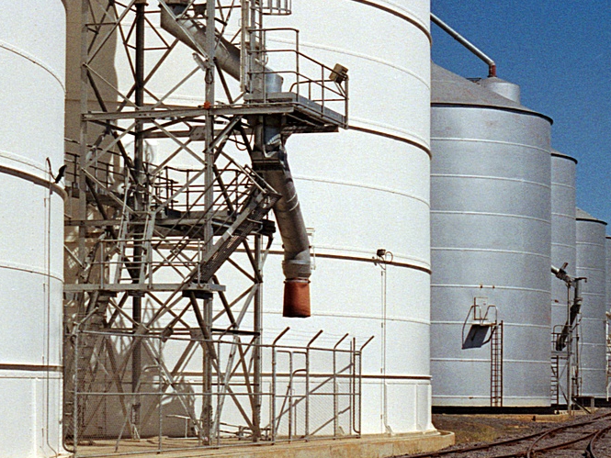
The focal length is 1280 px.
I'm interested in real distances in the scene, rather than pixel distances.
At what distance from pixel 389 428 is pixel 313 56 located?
9.64 metres

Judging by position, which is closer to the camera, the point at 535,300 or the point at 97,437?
the point at 97,437

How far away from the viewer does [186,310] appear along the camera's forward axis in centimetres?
2646

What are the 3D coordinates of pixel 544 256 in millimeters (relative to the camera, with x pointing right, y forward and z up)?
(10228, 55386, -1190)

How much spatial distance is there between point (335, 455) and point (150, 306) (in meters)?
5.35

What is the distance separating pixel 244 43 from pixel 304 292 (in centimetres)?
567

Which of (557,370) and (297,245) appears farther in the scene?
(557,370)

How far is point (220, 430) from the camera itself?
1107 inches

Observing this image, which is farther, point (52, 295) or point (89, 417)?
point (89, 417)

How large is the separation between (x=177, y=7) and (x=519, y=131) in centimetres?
2970

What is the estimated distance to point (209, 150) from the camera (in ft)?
82.4

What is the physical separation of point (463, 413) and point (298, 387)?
23.0 m

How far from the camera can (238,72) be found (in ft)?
85.8

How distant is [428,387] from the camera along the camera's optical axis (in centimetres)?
3602

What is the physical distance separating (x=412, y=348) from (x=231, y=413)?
7.78 metres

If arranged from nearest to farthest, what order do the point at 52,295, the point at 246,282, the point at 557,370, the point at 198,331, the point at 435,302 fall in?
the point at 52,295 < the point at 198,331 < the point at 246,282 < the point at 435,302 < the point at 557,370

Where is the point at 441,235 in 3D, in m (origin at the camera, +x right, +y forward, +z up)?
(5.43, 51.53, -0.26)

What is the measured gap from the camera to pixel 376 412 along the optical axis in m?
32.4

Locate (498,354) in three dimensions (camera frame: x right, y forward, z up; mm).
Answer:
(7751, 51761, -5065)

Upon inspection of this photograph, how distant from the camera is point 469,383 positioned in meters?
51.2

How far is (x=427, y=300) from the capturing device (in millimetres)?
36282

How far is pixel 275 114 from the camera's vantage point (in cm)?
2525

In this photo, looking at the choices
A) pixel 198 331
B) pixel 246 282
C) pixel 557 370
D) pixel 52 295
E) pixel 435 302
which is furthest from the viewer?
pixel 557 370
